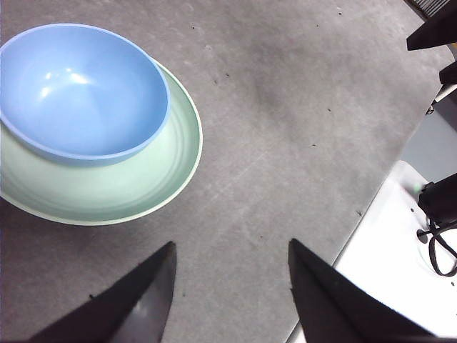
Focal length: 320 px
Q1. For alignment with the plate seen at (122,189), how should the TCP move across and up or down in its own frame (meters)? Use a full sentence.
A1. The in-plane displacement from the gripper axis to the plate seen at (122,189) amounts to 0.099 m left and 0.043 m down.

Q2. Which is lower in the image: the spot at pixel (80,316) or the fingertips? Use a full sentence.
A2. In the image, the spot at pixel (80,316) appears lower than the fingertips.

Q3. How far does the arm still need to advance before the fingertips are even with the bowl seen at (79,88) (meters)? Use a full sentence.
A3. Measured along the approach axis, the fingertips are short of the bowl seen at (79,88) by 0.202 m.

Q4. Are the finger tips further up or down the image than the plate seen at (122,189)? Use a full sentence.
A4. In the image, the finger tips appear further down.

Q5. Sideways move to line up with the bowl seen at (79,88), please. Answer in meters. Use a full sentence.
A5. Taken left-right from the claw, the bowl seen at (79,88) is located 0.143 m left.

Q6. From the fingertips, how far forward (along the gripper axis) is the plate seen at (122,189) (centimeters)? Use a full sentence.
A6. The forward distance from the fingertips along the approach axis to the plate seen at (122,189) is 15.8 cm.

